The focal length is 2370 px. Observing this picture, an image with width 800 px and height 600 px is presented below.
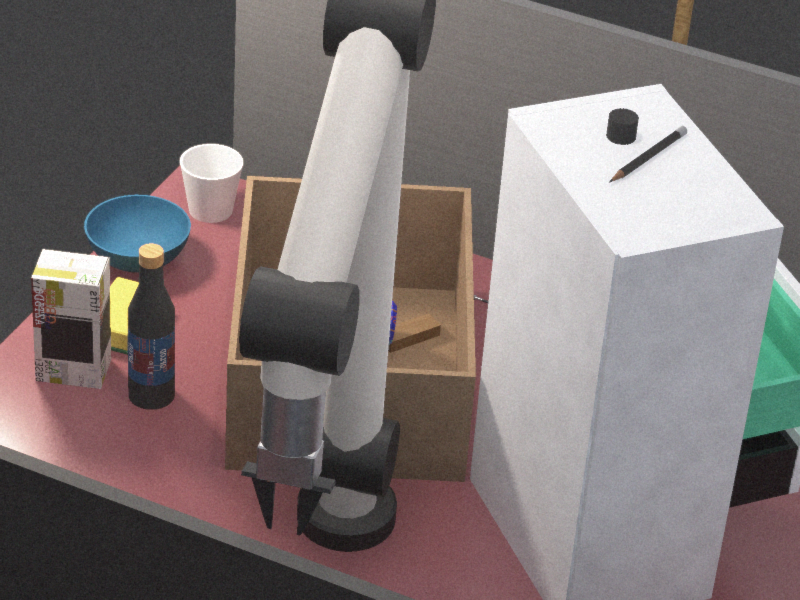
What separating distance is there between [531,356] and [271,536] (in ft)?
1.347

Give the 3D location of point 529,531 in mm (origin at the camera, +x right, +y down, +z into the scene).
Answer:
(153, 274, 2812)

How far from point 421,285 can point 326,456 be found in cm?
53.6

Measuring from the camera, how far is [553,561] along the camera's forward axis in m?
2.757

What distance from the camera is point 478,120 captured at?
3.446 meters

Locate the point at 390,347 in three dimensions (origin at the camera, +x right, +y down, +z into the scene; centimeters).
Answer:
(-1.3, 6.3, 315.5)

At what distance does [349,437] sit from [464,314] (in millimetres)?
314

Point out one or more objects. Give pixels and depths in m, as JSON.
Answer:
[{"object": "cap", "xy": [622, 126], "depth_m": 2.591}, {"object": "box", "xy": [71, 318], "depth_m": 3.003}]

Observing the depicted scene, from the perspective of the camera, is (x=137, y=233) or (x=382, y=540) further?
(x=137, y=233)

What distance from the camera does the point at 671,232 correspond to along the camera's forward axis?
97.61 inches

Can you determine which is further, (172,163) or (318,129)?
(172,163)

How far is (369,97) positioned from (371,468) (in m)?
0.545

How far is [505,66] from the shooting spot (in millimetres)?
3374

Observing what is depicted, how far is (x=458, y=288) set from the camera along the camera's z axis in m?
3.191

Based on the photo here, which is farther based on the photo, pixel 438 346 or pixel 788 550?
pixel 438 346

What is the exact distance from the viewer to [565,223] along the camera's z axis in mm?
2548

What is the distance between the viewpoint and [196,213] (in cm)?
336.9

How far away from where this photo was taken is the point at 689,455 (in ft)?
8.732
